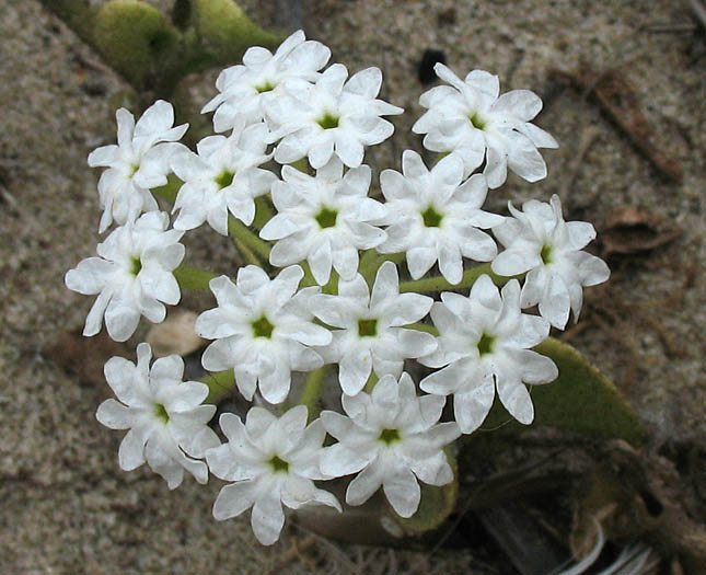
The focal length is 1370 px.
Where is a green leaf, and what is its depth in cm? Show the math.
Location: (565, 405)
Endpoints: (466, 440), (622, 397)
Apparent size = √((622 - 466)² + (440 - 397)²) = 162 px
Real size ≈ 1.5 cm
Distance = focal length × real size / apparent size = 1370 × 1.5 / 162 = 12.7 cm
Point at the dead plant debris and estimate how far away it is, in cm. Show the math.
Location: (621, 112)
Endpoints: (579, 65), (682, 175)
Apparent size = √((682 - 579)² + (175 - 65)²) = 151 px
Real size ≈ 1.8 cm
Distance = focal length × real size / apparent size = 1370 × 1.8 / 151 = 16.3 cm
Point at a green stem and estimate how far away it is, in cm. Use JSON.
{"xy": [449, 286], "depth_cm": 11.4}
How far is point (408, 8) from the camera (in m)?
0.174
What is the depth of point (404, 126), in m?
0.164
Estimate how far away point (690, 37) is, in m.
0.169
